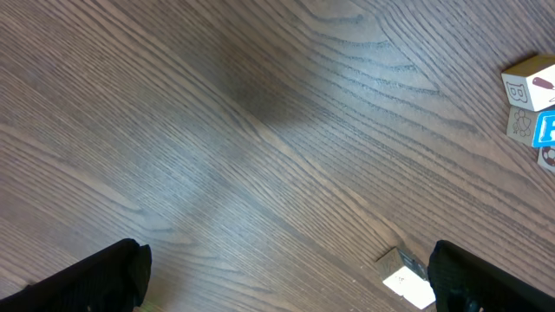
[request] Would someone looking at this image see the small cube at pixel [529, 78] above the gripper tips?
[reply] Yes.
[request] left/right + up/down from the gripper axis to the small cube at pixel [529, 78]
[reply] Right 18.6 cm and up 3.3 cm.
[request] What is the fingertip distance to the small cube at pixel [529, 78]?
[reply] Approx. 23.6 cm.
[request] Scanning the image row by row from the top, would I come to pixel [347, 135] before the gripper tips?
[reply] Yes.
